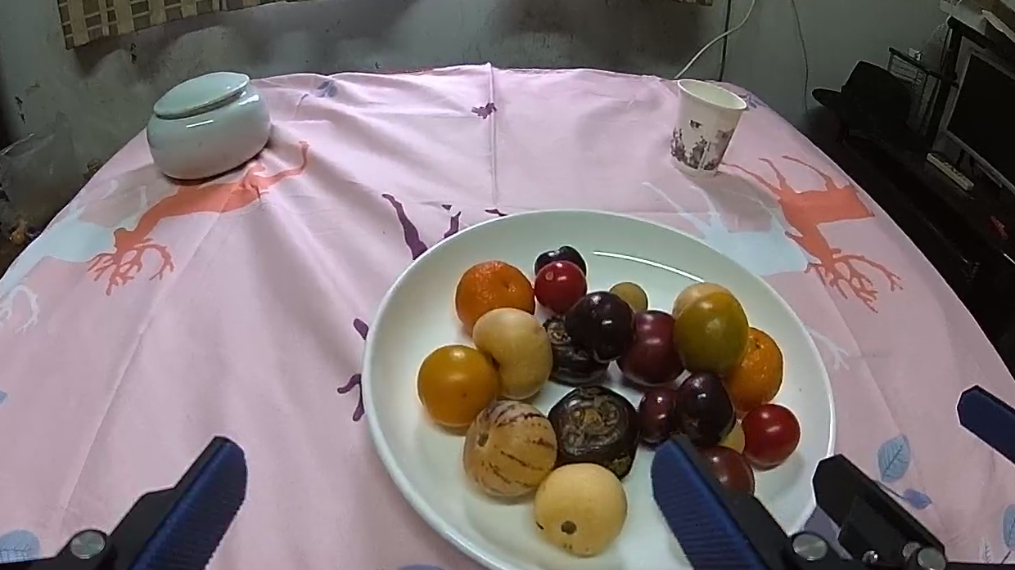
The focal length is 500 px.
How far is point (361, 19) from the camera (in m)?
1.000
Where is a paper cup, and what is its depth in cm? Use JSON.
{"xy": [708, 107], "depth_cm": 39.1}
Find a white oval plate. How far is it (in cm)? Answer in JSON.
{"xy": [644, 569], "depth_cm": 17.9}
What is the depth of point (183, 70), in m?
1.034
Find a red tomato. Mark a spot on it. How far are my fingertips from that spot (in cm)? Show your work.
Where the fingertips would meet: at (445, 428), depth: about 13.1 cm
Red tomato: at (558, 285), depth: about 27.4 cm
Ahead = object depth - fingertip depth = 27.4 - 13.1 = 14.3 cm
Right of the fingertips: about 6.2 cm
Down from the fingertips: about -4.1 cm
Straight-line distance = sqrt(ahead^2 + right^2 + down^2) = sqrt(14.3^2 + 6.2^2 + (-4.1)^2) = 16.1 cm
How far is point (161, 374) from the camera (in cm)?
27.3
